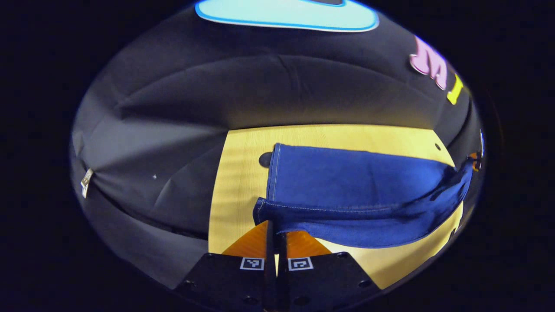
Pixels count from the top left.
The booth wall near (194, 108) or the table near (243, 173): which one is nearer the camera? The booth wall, it seems.
The jeans near (347, 195) or the point at (309, 83): which one is nearer the camera? The point at (309, 83), it seems.
The point at (271, 103) or the point at (337, 245): which one is nearer the camera? The point at (337, 245), it seems.
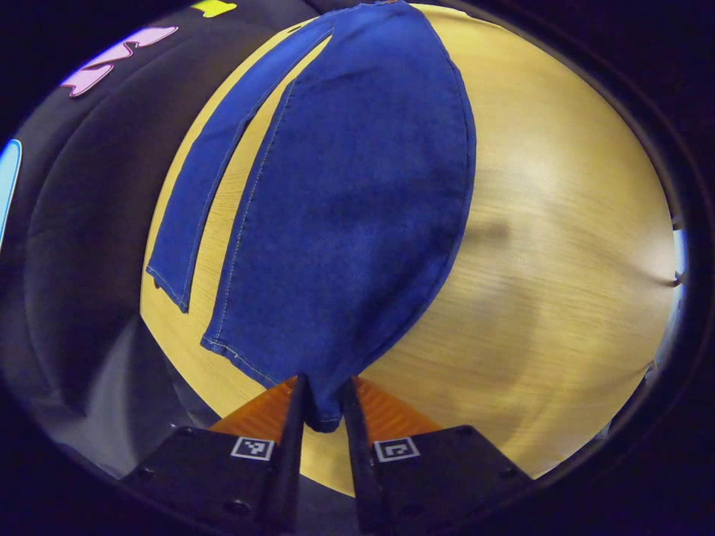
The point at (210, 120) or the point at (294, 280): which one is nearer the camera? The point at (294, 280), it seems.
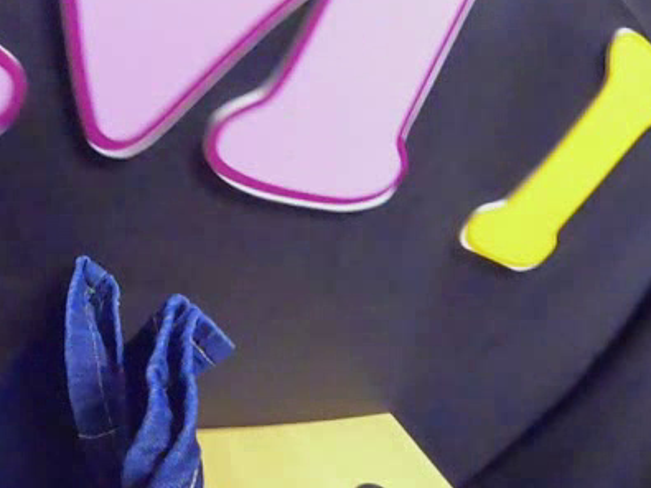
The point at (335, 197) or the point at (58, 119): which one is nearer the camera? The point at (58, 119), it seems.
